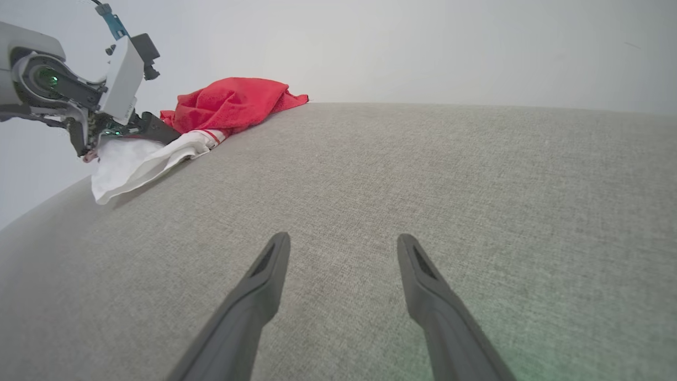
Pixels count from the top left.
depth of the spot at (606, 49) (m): 0.36
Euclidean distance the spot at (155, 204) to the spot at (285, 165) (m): 0.12
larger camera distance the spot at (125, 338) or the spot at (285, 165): spot at (285, 165)
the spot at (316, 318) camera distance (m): 0.10
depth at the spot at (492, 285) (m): 0.09
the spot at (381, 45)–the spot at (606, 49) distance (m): 0.33
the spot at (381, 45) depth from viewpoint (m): 0.51
